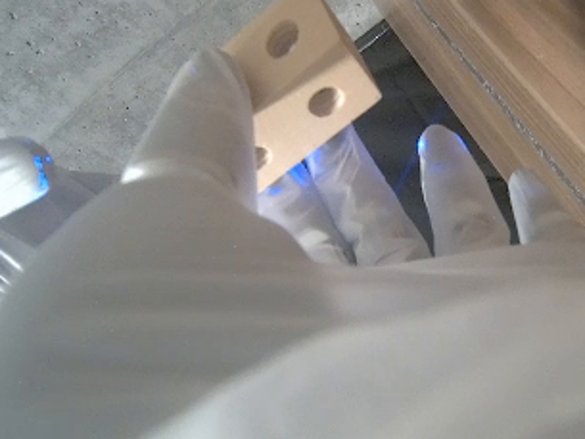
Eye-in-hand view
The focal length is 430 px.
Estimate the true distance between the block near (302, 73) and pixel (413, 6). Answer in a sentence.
A straight line from the block near (302, 73) to pixel (413, 6) would be 46 cm long.
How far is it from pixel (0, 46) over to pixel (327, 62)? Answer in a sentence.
The straight-line distance between pixel (0, 46) and pixel (327, 62) is 81 cm.
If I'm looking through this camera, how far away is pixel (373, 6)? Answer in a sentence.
Pixel (373, 6) appears at a camera distance of 86 cm.
